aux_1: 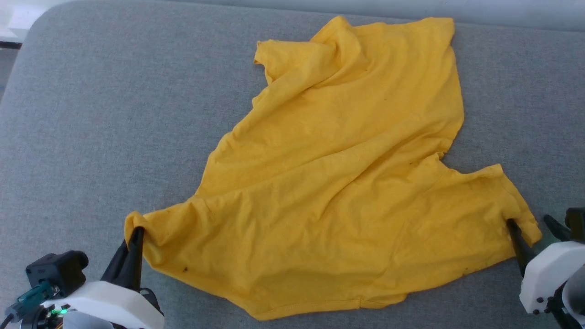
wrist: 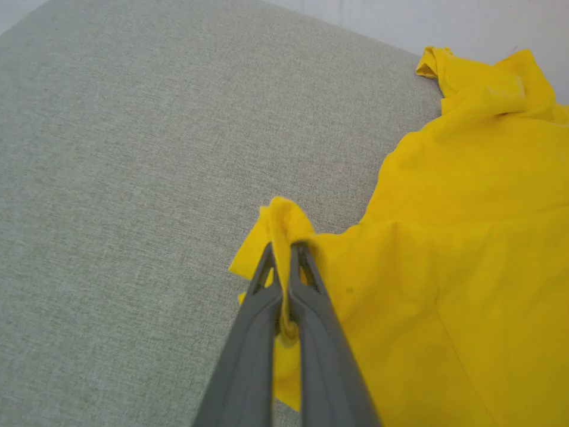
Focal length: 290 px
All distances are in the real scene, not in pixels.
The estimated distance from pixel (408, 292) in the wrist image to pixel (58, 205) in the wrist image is 20 cm.
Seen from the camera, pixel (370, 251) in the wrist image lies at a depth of 15 cm.
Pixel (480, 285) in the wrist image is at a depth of 16 cm.
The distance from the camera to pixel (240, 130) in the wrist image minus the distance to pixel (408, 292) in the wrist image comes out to 5 cm.
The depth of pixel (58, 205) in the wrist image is 17 cm.
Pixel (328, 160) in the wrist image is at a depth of 20 cm.
